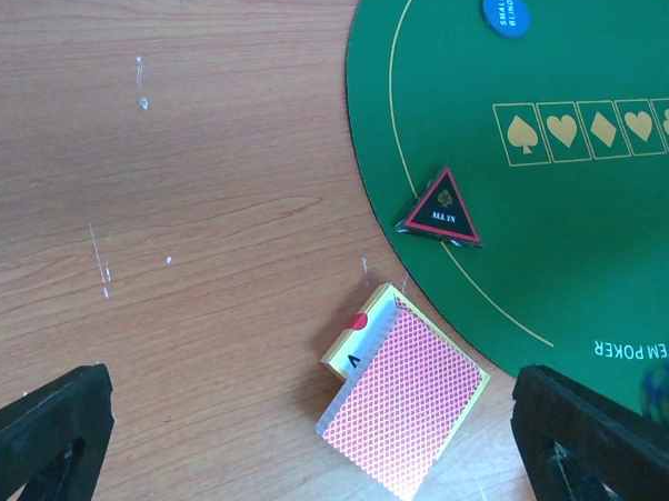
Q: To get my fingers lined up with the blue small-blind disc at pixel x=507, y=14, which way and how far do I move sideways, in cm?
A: 17.3 to the right
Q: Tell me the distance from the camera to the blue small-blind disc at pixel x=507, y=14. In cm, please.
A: 38.2
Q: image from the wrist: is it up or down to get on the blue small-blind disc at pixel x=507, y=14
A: up
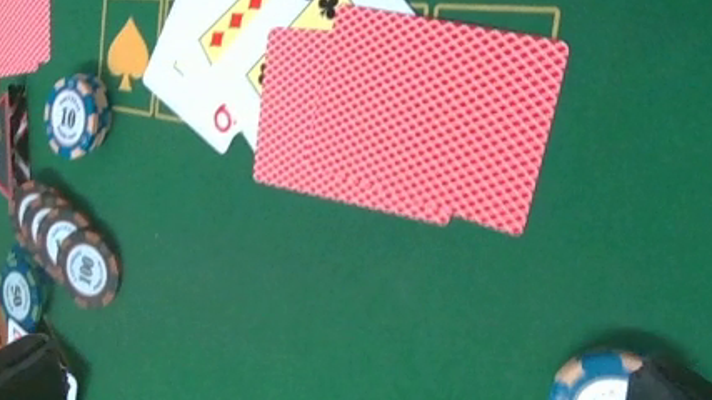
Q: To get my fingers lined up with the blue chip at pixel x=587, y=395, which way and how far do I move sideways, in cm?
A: 6.9 to the right
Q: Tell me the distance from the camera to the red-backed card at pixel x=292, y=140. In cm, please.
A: 25.9
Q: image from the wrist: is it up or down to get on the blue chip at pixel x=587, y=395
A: down
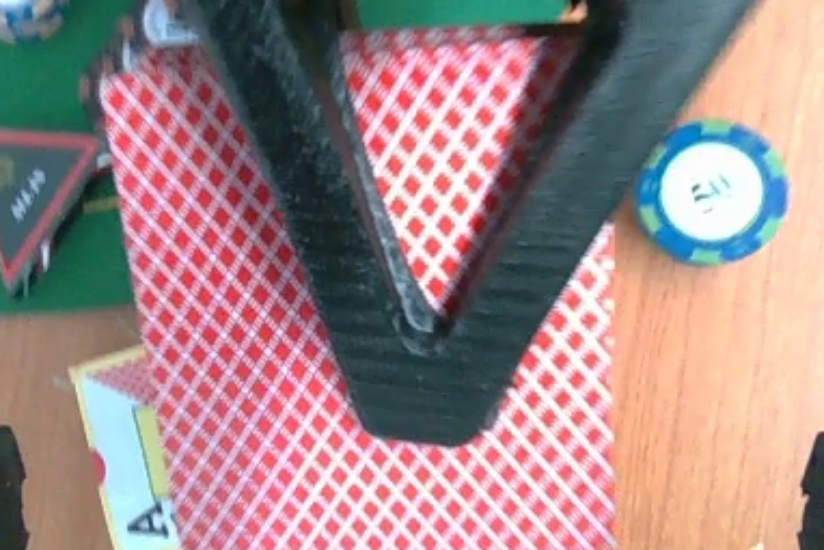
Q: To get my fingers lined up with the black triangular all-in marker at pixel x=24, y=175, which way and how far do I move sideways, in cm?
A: 13.6 to the left
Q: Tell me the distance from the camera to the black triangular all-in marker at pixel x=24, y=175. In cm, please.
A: 29.3
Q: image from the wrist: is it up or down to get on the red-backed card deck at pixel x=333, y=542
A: down
